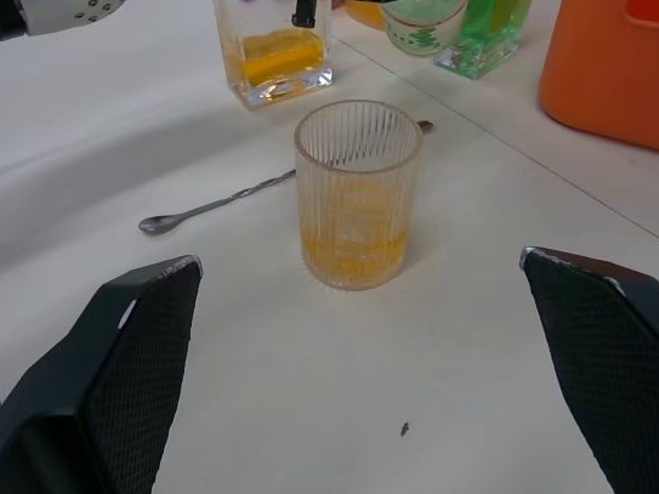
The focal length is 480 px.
Need depth of the surface at x=591, y=289 from the camera. Report lengths in mm. Roughly is fine. 80 mm
For this image, determine the depth of the square bottle @ x=272, y=47. Report lengths in mm. Roughly is fine. 415 mm
camera to the small green bottle @ x=489, y=16 distance pls
Report lengths in mm. Roughly is fine. 434 mm
Depth of the surface at x=618, y=464 from the viewer? Report lengths in mm. Roughly is fine. 75 mm
Can you tell how far the surface at x=475, y=124 is from the camera? Report lengths in mm. Roughly is fine. 427 mm
how far the square bottle @ x=272, y=47 from the small green bottle @ x=489, y=16
Report lengths in mm. Roughly is fine. 201 mm
From the surface at x=430, y=33, how far is the surface at x=475, y=124? Report lengths in mm. Roughly is fine. 93 mm
